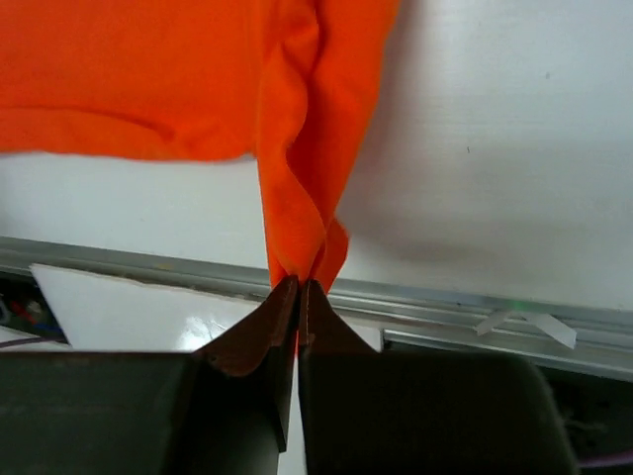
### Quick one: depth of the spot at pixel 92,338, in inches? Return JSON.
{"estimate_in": 18.7}

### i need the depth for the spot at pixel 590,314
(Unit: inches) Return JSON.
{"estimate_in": 9.4}

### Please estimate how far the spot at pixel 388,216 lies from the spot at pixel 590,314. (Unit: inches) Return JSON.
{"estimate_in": 5.5}

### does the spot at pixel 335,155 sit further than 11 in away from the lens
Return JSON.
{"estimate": false}

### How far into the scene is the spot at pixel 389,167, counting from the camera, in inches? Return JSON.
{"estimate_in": 9.4}

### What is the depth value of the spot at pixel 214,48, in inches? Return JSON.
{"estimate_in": 9.1}

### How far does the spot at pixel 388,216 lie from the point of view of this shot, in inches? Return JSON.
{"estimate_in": 10.0}

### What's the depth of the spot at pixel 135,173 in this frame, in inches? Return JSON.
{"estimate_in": 12.6}

